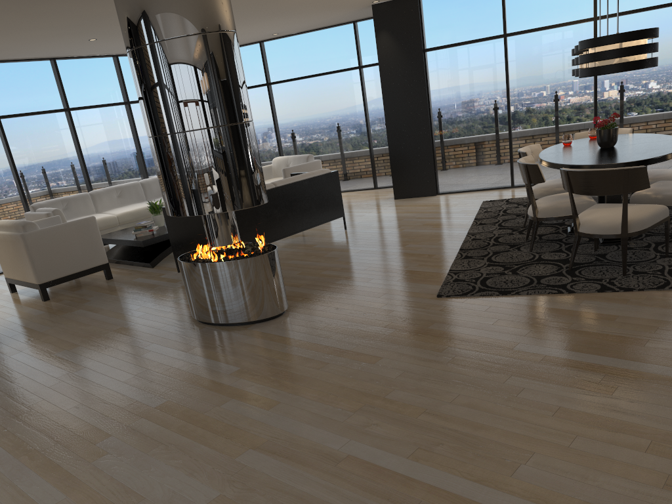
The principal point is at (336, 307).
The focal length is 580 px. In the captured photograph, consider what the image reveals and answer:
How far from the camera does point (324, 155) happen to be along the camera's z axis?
34.3ft

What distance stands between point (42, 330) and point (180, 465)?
314 cm

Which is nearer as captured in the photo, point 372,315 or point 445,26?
point 372,315

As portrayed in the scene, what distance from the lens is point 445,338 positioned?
3.72 meters

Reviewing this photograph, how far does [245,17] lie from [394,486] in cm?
694

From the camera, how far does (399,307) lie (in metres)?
4.39

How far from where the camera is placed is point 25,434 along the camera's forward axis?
3.34 meters

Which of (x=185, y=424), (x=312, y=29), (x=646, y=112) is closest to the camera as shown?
(x=185, y=424)

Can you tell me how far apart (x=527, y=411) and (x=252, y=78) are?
9208 mm

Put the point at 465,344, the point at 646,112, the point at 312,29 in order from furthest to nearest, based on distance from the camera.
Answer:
the point at 312,29 > the point at 646,112 > the point at 465,344

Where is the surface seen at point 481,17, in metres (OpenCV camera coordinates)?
(1.95, -3.89, 7.78)

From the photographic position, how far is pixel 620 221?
4.22 m

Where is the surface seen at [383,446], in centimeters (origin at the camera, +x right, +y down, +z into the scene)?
(22, 64, 267)

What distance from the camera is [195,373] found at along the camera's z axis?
3.79 m

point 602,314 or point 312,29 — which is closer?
point 602,314

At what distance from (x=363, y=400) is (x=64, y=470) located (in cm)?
155

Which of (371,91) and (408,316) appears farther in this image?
(371,91)

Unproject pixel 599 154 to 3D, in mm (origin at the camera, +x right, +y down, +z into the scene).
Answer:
(2259, -1312, 4968)

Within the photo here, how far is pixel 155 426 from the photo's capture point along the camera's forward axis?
318cm

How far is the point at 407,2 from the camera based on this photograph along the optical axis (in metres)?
7.91

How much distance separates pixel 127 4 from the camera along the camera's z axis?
3897mm

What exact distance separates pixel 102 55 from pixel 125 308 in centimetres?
526

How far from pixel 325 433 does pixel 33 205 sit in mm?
6952
